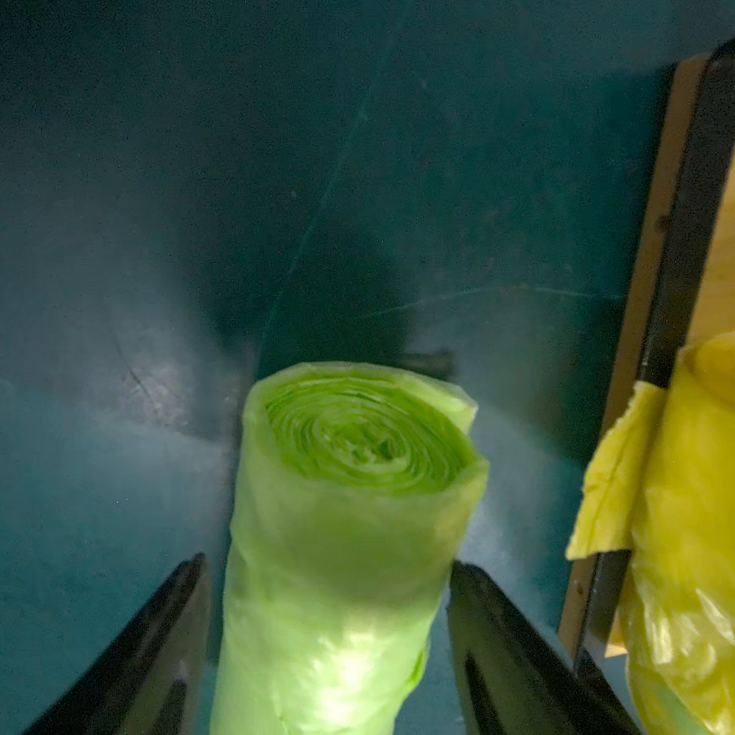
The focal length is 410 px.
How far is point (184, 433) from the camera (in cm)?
11.6
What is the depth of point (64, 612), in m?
0.136
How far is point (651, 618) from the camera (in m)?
0.115
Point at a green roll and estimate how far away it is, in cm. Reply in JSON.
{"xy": [364, 473], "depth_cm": 8.2}
